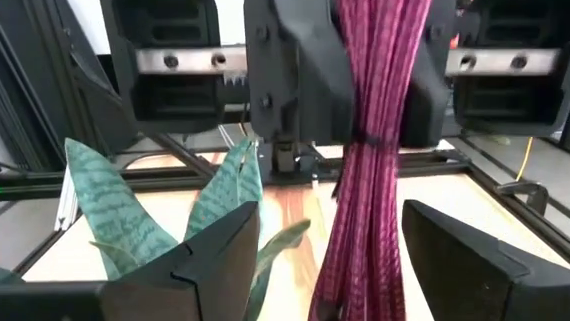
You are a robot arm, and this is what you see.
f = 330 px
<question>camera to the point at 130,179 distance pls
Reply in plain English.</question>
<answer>I'd say 65.3 centimetres.</answer>
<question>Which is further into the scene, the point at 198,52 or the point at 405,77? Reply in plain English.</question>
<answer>The point at 198,52 is further.</answer>
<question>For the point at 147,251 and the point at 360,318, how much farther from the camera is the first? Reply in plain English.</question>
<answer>Roughly 12.1 centimetres.</answer>
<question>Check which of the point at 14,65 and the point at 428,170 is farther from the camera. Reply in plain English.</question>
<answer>It's the point at 14,65.</answer>
